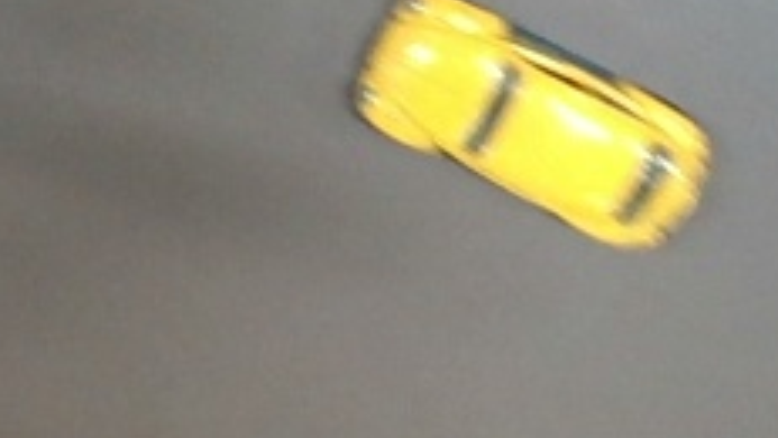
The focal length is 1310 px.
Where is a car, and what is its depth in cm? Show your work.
Location: (459, 82)
Opposite edges: (372, 40), (699, 200)
Size in pixels = sqrt((699 - 372)^2 + (200 - 40)^2) = 364 px
Actual size ≈ 10.8 cm
Distance = focal length * actual size / size in pixels = 1310 * 10.8 / 364 = 38.9 cm
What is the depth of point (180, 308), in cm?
42.3
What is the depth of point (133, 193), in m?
0.418
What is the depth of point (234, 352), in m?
0.425
